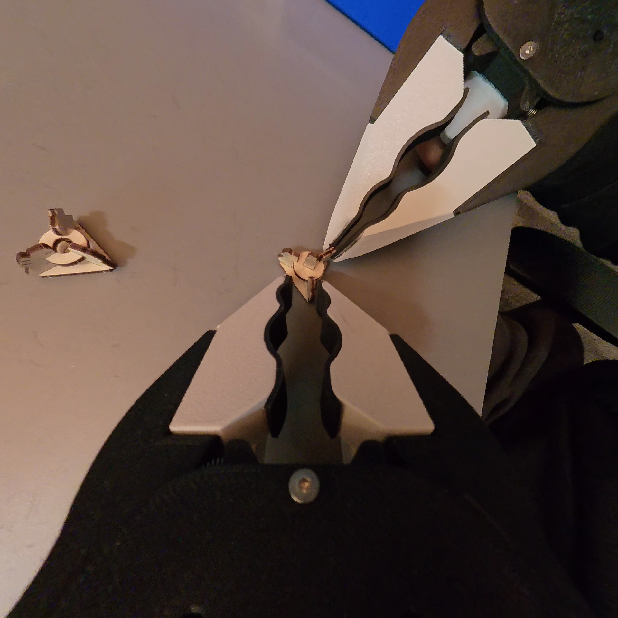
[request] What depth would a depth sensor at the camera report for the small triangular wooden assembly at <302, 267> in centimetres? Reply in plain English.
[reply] Approximately 14.5 cm.
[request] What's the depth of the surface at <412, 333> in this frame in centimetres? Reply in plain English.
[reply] The camera is 17.1 cm from the surface at <412, 333>.
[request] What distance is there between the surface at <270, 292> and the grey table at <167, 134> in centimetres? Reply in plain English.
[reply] Somewhere around 12.0 cm.
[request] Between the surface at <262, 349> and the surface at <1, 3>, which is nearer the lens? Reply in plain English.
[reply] The closer one is the surface at <262, 349>.
